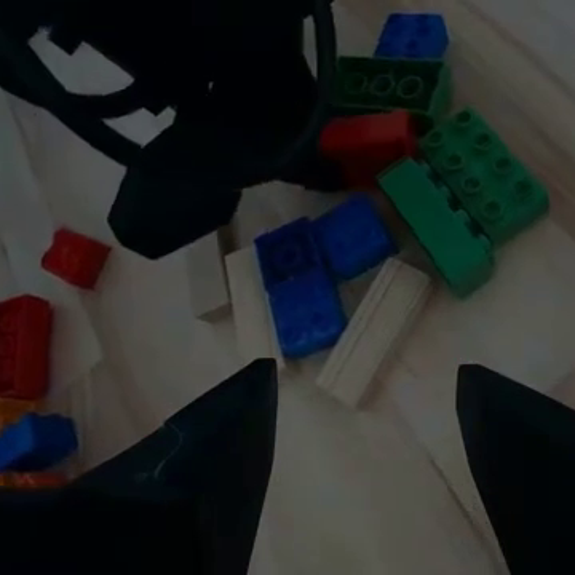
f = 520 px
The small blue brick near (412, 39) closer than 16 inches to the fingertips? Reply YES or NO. YES
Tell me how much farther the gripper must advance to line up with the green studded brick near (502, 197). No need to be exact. 6 inches
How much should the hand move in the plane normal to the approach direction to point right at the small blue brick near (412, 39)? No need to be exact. 1 inch right and 3 inches up
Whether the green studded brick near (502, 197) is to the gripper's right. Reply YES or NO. YES
